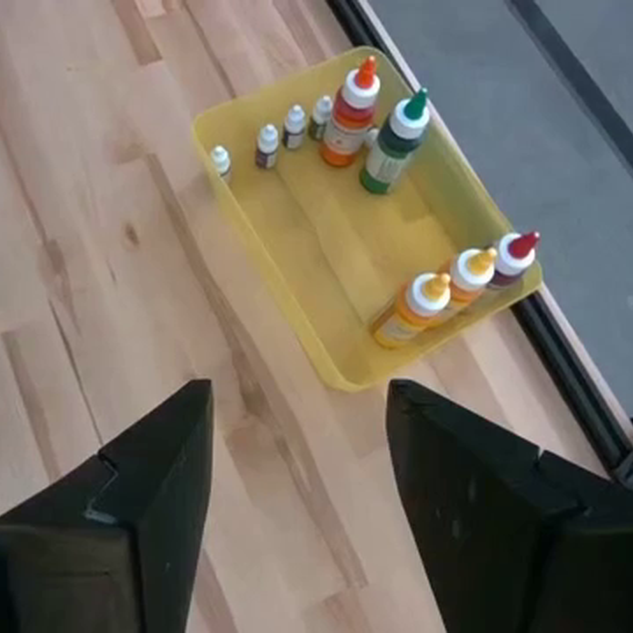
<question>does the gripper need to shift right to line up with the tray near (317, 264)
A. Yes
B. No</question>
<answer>A</answer>
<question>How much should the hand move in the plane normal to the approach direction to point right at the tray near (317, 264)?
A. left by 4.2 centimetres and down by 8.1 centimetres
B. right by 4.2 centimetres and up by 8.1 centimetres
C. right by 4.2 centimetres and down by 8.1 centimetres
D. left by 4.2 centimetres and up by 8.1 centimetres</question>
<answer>C</answer>
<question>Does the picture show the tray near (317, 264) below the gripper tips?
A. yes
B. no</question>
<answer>B</answer>
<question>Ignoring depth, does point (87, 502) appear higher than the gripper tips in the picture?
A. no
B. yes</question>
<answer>A</answer>
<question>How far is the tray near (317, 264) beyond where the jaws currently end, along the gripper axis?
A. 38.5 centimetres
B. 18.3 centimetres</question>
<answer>A</answer>
